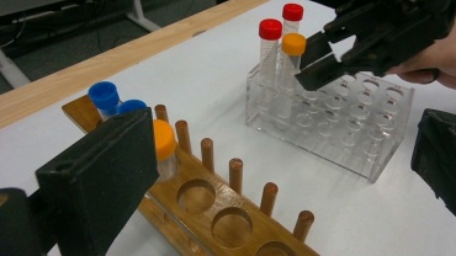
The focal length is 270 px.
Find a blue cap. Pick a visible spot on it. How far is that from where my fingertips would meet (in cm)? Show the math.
Where the fingertips would meet: at (281, 126), depth: about 11.4 cm
Blue cap: at (104, 95), depth: about 17.2 cm
Forward = object depth - fingertip depth = 17.2 - 11.4 = 5.8 cm
Right of the fingertips: about -11.0 cm
Down from the fingertips: about -1.6 cm
Distance = sqrt(forward^2 + right^2 + down^2) = sqrt(5.8^2 + (-11.0)^2 + (-1.6)^2) = 12.5 cm
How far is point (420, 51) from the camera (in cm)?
20.2
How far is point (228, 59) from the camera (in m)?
0.42
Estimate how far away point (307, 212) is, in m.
0.17
